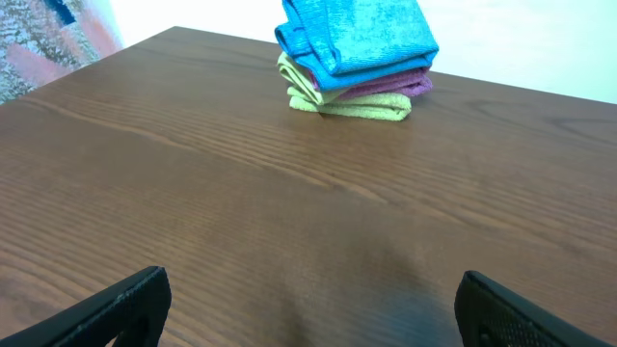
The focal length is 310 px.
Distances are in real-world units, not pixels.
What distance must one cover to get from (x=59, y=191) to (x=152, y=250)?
13.3 cm

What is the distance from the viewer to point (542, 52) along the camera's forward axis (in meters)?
0.517

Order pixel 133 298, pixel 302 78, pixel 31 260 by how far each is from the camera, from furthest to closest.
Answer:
1. pixel 302 78
2. pixel 31 260
3. pixel 133 298

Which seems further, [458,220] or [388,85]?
[388,85]

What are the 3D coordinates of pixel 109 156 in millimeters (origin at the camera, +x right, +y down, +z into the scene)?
(-226, -20, 348)

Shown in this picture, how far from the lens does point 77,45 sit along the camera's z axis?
63.6 centimetres

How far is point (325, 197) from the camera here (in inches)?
12.41

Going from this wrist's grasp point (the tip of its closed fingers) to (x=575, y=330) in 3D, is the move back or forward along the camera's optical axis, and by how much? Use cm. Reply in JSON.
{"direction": "back", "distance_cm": 3.4}

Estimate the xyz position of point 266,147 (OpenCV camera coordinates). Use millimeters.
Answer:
(-53, -31, 371)

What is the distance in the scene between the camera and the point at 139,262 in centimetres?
25.3

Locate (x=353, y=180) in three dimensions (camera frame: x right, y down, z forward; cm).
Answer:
(4.5, 0.7, 33.5)

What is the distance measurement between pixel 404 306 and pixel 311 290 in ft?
0.232

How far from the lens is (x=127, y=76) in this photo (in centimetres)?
49.2

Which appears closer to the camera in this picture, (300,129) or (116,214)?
(116,214)

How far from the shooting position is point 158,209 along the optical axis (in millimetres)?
295

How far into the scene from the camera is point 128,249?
262mm

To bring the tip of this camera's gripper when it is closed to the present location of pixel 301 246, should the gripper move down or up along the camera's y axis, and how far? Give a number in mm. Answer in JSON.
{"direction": "down", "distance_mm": 29}

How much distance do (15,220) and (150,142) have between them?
14.3 centimetres

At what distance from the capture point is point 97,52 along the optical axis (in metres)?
0.688

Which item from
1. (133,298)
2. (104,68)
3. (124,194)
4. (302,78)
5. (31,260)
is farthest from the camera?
(104,68)

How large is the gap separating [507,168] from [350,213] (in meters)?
0.205

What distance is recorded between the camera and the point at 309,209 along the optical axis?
30.2 centimetres

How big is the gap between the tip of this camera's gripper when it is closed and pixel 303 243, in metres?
0.180

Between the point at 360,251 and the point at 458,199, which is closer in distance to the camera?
the point at 360,251

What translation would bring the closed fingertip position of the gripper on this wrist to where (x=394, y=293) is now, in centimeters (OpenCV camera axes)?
(6.6, 5.9, 14.6)

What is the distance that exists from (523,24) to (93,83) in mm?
687

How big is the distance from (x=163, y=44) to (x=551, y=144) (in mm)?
661
